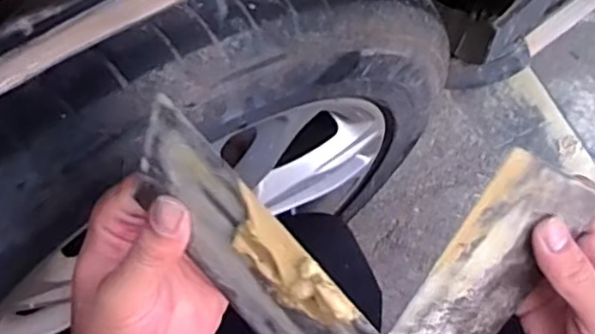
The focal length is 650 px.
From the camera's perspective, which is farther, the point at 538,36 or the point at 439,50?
the point at 538,36

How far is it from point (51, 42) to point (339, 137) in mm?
429

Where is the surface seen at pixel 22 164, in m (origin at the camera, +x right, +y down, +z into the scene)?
(-0.155, -0.002, 0.390)

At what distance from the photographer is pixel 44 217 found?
416mm

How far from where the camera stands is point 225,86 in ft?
1.413

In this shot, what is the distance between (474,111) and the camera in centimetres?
118.2

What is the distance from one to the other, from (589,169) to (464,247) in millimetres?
907

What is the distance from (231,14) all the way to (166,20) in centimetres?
4.2

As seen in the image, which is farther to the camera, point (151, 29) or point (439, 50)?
point (439, 50)

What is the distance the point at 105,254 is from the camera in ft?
1.094

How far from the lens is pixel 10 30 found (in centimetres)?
25.6

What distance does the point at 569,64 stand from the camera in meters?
1.189

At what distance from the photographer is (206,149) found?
277 mm

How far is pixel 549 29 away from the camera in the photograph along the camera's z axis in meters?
0.838

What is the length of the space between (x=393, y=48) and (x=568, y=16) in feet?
1.408

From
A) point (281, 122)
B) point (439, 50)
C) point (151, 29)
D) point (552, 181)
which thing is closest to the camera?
point (552, 181)

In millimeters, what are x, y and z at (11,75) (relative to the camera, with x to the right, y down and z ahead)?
(-113, -37, 271)

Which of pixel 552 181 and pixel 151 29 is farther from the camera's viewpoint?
pixel 151 29

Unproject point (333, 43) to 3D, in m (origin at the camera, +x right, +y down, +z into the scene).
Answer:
(0.027, -0.091, 0.474)

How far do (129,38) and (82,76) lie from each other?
3.5 cm

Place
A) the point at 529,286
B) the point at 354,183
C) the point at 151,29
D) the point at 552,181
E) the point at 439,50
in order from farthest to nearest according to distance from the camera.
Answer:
1. the point at 354,183
2. the point at 439,50
3. the point at 151,29
4. the point at 529,286
5. the point at 552,181

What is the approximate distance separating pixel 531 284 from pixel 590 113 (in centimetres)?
91.0

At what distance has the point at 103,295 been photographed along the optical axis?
1.053 ft
